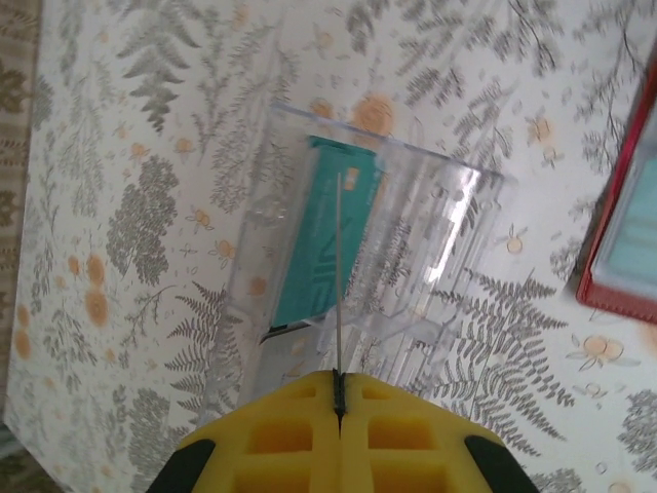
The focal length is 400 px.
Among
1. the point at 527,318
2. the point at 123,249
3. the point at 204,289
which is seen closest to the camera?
the point at 527,318

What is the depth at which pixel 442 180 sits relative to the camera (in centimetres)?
24.0

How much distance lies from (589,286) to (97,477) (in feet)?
1.784

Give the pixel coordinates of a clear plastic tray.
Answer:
(452,226)

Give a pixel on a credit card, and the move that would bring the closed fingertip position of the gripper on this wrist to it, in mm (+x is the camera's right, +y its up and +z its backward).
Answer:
[324, 226], offset (-5, 44, -93)

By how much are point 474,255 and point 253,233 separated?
0.165 m

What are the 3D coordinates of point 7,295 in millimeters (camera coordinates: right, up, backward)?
(-420, -62, -512)

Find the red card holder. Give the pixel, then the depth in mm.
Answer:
[616, 257], 195 mm

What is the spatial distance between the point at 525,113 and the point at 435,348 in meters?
0.148

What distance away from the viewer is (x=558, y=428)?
0.226 meters

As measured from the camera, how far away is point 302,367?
223mm

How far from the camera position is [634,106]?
0.633 feet

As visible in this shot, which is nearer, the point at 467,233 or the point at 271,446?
the point at 271,446

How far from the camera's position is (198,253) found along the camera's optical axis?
0.342m

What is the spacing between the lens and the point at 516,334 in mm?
231

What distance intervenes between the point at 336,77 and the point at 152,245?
22.7 cm

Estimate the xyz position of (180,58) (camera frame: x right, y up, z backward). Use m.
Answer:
(-0.124, 0.155, -0.325)

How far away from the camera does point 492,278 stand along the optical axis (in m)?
0.233

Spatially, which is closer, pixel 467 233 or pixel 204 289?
pixel 467 233

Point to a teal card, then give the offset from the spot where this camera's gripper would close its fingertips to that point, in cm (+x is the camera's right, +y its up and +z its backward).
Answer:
(313,242), offset (-1.0, 3.6, -9.1)

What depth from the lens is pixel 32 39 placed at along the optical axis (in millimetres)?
421
